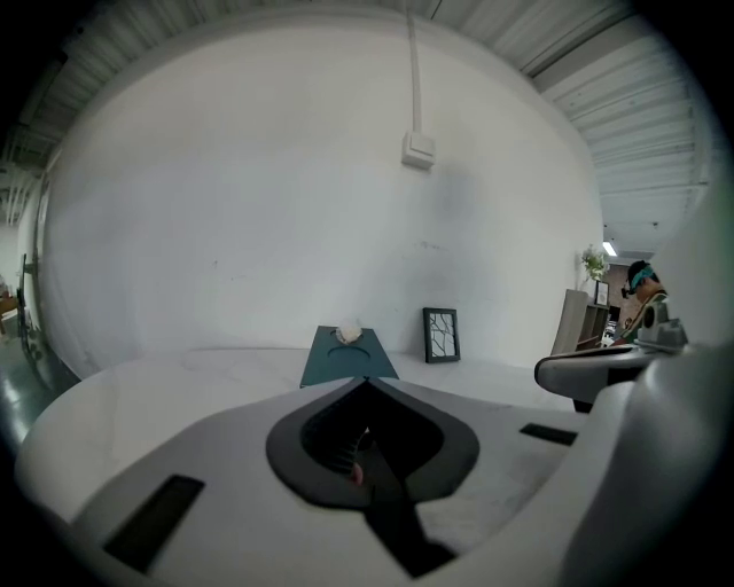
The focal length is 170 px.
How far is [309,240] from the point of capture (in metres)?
0.41

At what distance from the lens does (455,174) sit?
0.44 metres

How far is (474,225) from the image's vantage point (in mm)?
477

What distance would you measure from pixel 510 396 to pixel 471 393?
0.10 meters

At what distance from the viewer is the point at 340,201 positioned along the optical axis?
15.97 inches

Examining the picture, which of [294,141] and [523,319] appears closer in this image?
[294,141]

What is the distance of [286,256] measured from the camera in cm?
40.5

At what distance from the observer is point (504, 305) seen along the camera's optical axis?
0.54 meters

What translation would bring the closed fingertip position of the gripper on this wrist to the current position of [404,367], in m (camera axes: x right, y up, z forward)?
(0.087, -0.135, 0.304)

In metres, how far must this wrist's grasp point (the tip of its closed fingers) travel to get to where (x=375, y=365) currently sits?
0.20

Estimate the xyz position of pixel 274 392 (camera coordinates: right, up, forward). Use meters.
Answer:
(-0.169, -0.184, 0.273)

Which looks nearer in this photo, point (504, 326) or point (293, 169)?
point (293, 169)

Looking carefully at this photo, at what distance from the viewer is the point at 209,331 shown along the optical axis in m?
0.39

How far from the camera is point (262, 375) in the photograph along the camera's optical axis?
1.015 ft

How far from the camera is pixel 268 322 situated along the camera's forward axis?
42.1cm

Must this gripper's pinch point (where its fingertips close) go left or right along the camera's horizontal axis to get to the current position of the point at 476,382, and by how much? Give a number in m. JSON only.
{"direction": "right", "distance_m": 0.266}

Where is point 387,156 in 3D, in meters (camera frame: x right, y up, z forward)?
(0.057, 0.378, 0.404)

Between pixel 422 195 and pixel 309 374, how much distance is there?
508 mm

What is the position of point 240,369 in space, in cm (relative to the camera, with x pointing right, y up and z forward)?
(-27.3, -16.6, 30.9)

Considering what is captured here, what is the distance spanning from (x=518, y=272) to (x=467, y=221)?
1.032ft

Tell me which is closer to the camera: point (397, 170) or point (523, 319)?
point (397, 170)

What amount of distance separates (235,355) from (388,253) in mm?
467

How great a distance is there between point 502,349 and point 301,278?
770 mm

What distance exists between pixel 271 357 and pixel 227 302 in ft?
0.64

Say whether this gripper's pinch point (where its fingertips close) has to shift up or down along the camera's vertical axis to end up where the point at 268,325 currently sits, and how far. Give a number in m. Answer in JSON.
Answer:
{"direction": "down", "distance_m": 0.031}
